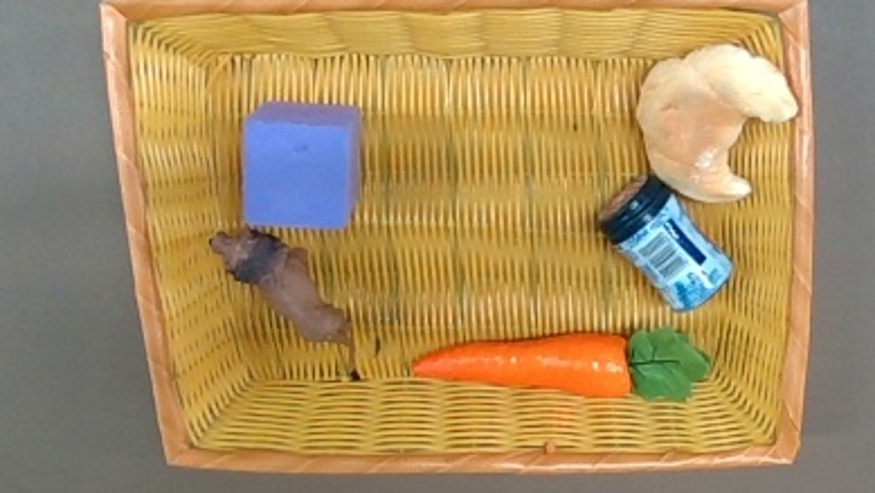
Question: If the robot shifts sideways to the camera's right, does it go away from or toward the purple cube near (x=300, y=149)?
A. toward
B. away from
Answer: B. away from

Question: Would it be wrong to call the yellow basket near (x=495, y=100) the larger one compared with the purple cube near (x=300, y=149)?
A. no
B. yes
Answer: A. no

